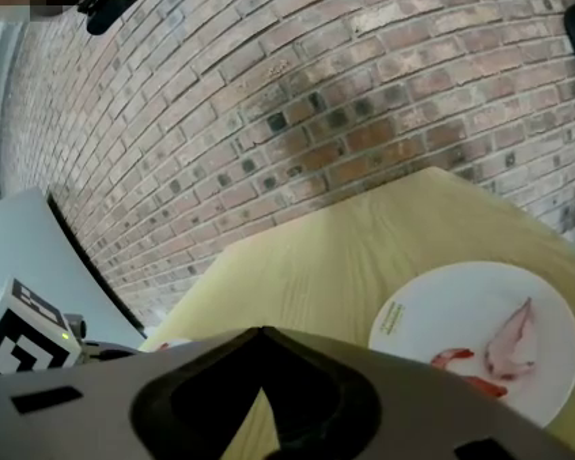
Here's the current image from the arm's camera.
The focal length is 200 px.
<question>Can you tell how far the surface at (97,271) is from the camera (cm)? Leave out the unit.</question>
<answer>97.7</answer>
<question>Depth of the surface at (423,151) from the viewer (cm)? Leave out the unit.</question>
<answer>42.6</answer>
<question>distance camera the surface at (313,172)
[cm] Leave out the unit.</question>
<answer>50.0</answer>
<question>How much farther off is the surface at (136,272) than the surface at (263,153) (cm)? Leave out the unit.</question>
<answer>35.5</answer>
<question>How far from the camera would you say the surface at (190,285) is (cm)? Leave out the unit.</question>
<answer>79.1</answer>
